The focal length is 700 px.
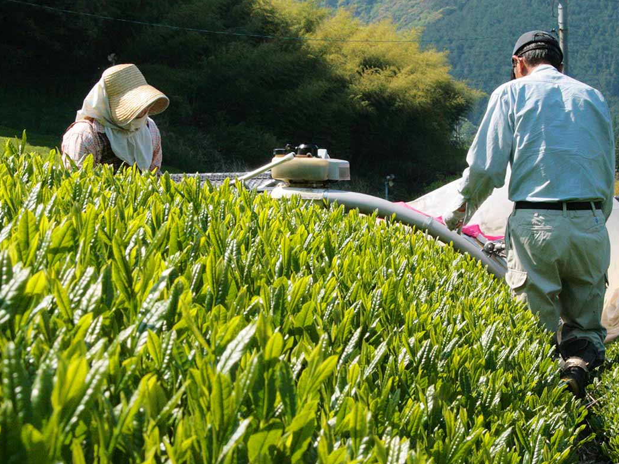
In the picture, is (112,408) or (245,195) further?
(245,195)

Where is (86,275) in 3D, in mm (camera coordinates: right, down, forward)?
(-358, 70, 1129)

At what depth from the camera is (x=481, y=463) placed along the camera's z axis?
1305mm

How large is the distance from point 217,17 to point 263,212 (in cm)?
3196

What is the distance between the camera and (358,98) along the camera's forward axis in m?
32.4

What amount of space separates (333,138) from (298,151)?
27352 millimetres

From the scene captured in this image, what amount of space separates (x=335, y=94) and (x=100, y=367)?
104ft

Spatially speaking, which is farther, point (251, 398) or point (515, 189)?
point (515, 189)

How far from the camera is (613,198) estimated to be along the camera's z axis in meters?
4.53

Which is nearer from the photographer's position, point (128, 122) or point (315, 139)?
point (128, 122)

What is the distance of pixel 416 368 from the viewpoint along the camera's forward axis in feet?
4.88

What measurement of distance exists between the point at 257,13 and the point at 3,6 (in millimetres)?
11651

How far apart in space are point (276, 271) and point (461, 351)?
1.63ft

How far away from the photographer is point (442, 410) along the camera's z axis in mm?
1278

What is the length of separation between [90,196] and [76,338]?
1.45 meters

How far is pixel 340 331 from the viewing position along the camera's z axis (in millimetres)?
1413

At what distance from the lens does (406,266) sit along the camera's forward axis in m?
2.44

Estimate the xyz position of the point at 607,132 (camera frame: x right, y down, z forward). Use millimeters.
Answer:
(1819, -606, 4223)

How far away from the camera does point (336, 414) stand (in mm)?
1032

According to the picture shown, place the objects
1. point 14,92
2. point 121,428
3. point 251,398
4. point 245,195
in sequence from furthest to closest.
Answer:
point 14,92 > point 245,195 > point 251,398 > point 121,428

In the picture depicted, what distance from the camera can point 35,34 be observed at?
2742cm

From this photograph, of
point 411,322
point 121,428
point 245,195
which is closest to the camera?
point 121,428

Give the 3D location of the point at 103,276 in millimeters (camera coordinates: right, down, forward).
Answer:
(-343, 73, 1167)
